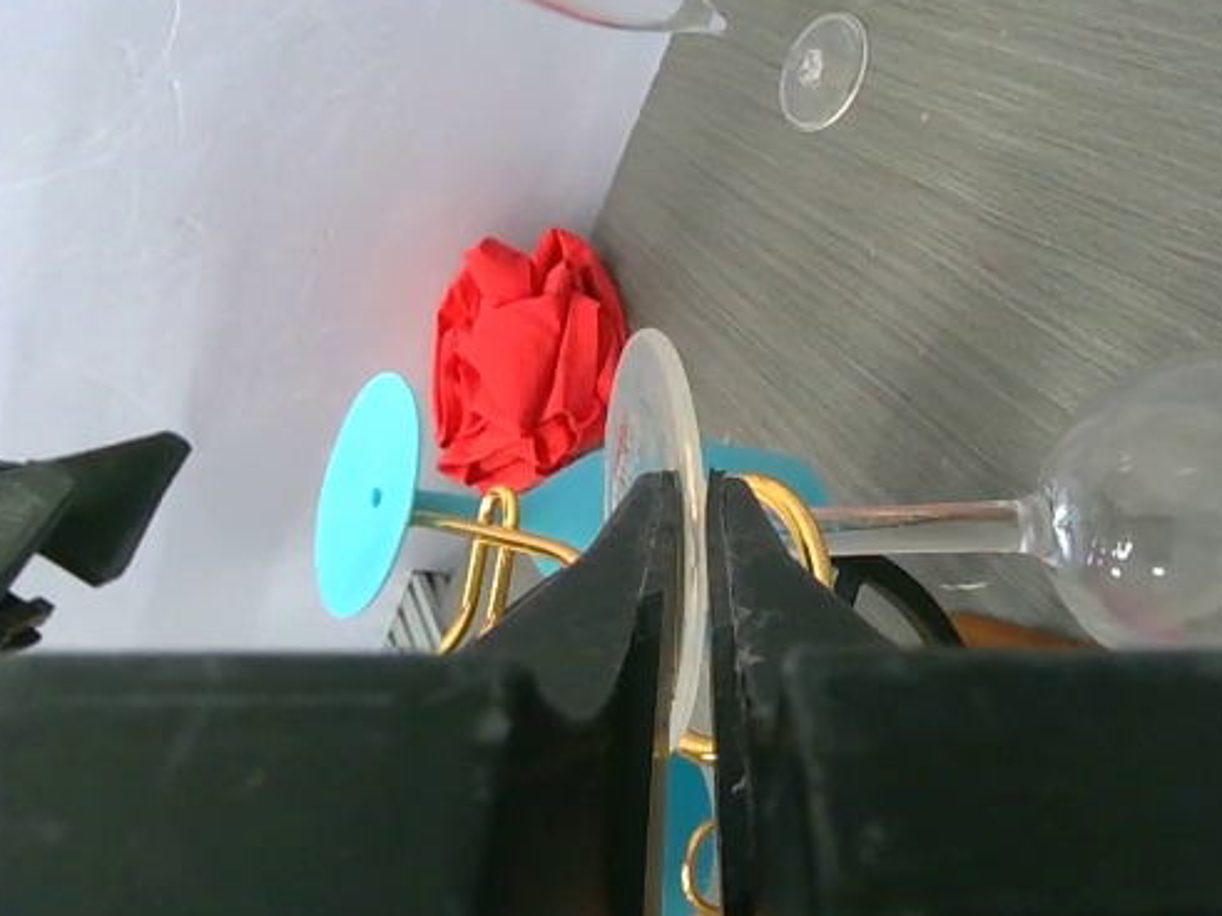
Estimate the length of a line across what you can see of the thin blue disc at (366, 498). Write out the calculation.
Physical span ≈ 7.6 cm
Endpoints: (337, 616), (396, 377)
Span in pixels = √((396 - 337)² + (616 - 377)²) = 246 px
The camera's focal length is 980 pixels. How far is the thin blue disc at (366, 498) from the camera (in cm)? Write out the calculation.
Depth = focal length · physical span / span in pixels = 980 · 7.6 / 246 = 30.3 cm
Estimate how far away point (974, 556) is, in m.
0.43
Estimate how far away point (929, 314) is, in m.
0.47
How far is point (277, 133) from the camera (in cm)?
66.8
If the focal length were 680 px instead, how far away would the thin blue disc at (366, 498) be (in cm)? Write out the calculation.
Depth = focal length · physical span / span in pixels = 680 · 7.6 / 246 = 21.0 cm
